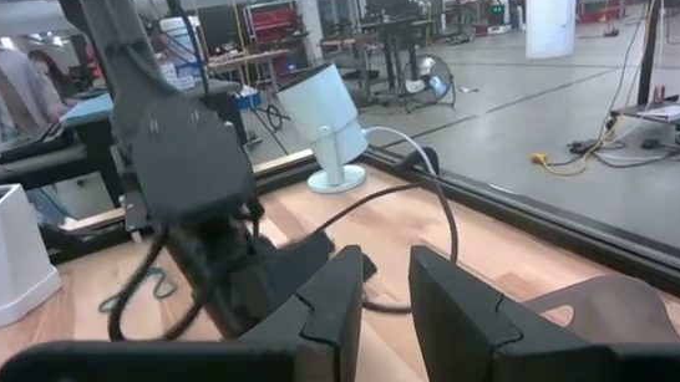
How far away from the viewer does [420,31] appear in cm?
495.6

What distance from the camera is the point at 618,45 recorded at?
14.365 feet

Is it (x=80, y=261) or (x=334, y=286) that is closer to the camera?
(x=334, y=286)

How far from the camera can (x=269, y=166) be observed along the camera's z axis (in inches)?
32.19

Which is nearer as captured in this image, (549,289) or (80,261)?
(549,289)

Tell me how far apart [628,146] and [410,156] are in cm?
286.5

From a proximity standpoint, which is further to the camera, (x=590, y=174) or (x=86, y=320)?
(x=590, y=174)

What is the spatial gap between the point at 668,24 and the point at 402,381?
3.633 m

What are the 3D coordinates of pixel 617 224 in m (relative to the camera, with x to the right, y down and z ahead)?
(1.392, 0.169, 1.991)

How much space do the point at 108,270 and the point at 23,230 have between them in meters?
0.113

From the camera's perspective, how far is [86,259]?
0.608 meters

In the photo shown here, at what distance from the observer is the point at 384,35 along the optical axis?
4.820 meters

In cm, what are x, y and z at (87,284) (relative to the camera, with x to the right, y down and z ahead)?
(-33.3, 12.3, 53.7)

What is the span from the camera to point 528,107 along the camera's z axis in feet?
12.886

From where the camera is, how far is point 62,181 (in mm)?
1013

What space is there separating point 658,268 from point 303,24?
4.880 meters

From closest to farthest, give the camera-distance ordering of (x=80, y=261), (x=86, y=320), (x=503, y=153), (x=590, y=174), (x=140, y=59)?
(x=140, y=59), (x=86, y=320), (x=80, y=261), (x=590, y=174), (x=503, y=153)

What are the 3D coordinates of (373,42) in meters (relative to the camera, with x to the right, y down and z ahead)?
(0.403, -1.795, 4.889)

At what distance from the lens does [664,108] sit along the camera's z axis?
2.845m

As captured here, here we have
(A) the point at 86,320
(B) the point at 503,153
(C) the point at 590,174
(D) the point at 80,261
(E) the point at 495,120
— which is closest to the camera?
(A) the point at 86,320

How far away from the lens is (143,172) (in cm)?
21.7

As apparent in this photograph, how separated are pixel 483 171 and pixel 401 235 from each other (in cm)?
251.7

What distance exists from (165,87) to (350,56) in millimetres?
4852
